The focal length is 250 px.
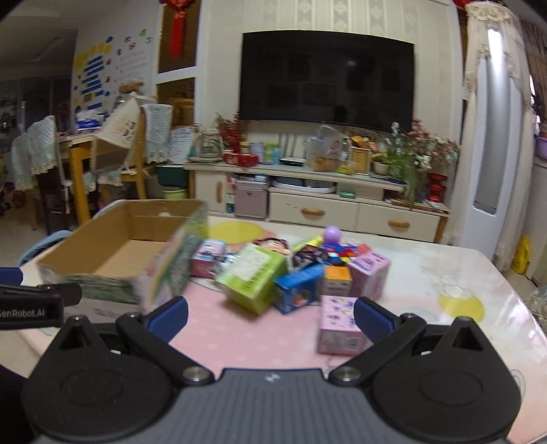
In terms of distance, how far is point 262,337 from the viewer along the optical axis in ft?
0.94

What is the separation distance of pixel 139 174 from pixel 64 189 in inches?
21.27

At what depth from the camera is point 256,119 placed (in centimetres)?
145.4

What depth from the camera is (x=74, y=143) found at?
110.4 centimetres

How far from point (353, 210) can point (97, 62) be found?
260.9 centimetres

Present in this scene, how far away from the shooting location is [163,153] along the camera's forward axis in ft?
4.89

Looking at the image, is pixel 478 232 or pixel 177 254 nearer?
pixel 177 254

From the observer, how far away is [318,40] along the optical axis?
3.794ft

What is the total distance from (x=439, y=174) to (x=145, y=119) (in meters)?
1.79

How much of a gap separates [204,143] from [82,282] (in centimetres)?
140.1

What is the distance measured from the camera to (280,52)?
48.78 inches

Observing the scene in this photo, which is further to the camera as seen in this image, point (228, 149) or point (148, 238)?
point (228, 149)

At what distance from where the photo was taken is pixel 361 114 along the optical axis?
1.30m

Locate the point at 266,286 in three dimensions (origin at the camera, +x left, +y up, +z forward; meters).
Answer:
(0.009, -0.058, 0.313)

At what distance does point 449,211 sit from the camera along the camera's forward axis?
1.19 metres

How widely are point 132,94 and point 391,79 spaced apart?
1531 millimetres

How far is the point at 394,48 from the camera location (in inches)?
41.84

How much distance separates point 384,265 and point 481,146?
122.1cm

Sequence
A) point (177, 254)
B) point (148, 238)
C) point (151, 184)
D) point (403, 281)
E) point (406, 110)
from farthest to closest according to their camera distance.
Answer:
point (151, 184) > point (406, 110) > point (148, 238) > point (403, 281) > point (177, 254)

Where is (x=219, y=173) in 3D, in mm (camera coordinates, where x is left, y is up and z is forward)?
(308, 381, 1405)

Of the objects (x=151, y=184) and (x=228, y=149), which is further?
(x=151, y=184)

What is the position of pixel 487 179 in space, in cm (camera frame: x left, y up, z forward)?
(-112.0, 32.1, 95.8)

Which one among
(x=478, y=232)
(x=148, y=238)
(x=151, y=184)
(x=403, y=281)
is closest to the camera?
(x=403, y=281)
